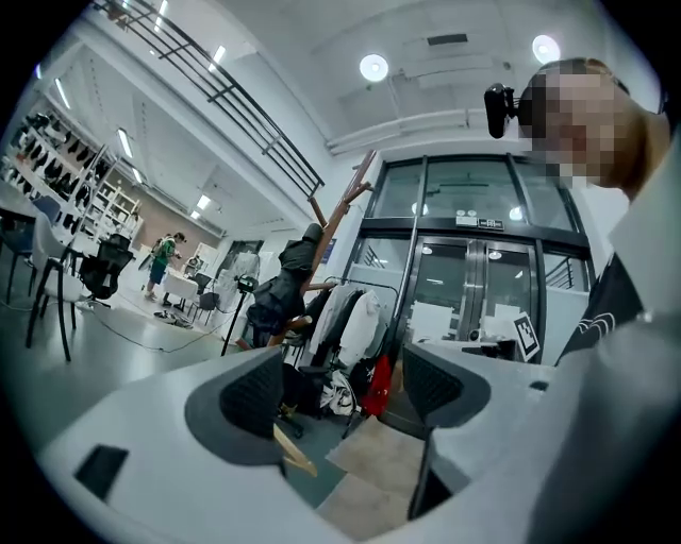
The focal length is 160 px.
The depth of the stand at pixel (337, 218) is 44.2cm.
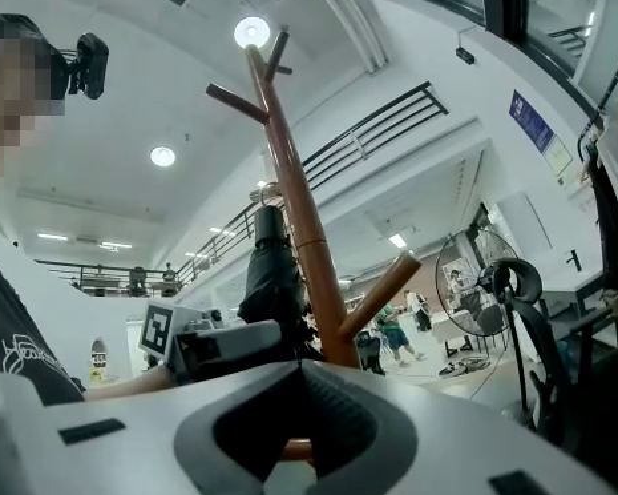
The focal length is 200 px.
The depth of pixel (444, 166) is 207.6cm.
